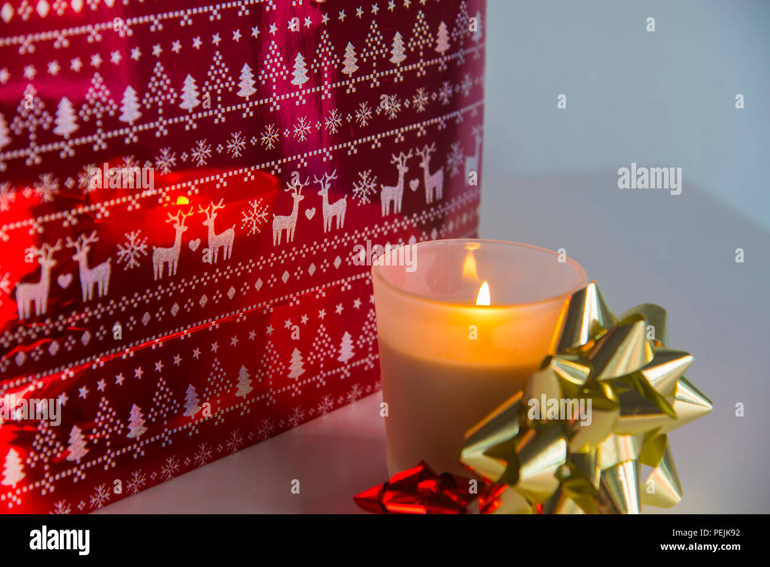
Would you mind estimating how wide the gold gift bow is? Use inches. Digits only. 2.8
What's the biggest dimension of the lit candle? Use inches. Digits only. 3.2
